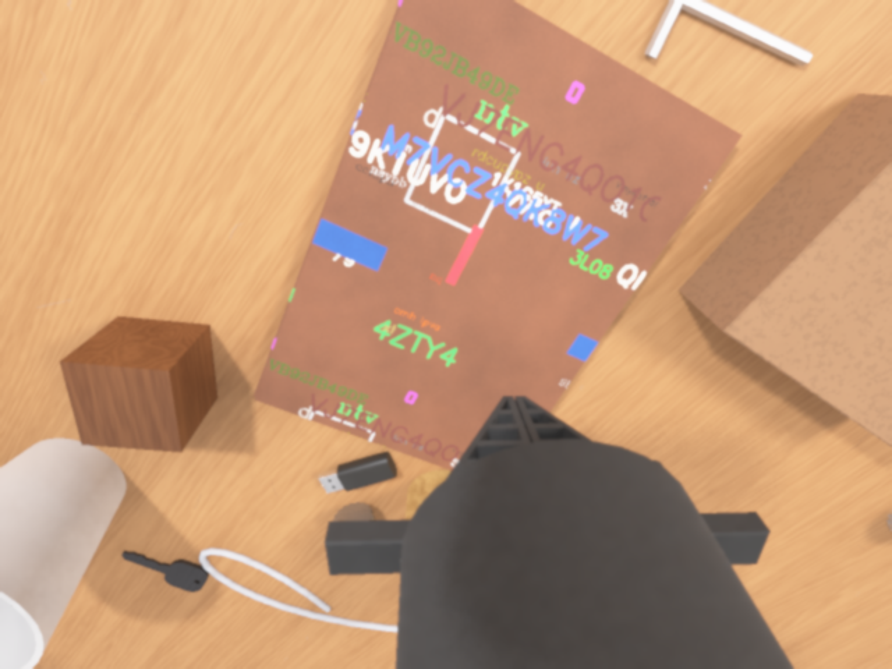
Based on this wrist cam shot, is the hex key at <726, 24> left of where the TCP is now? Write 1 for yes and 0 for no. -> 0
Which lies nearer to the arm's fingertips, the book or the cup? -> book
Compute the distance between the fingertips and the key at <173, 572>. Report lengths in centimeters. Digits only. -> 30.2
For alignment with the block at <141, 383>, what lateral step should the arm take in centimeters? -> left 14.6
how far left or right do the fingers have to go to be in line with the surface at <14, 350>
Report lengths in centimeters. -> left 23.4
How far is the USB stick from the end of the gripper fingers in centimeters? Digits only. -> 16.6
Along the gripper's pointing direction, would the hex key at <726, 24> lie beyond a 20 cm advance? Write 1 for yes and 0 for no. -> 0
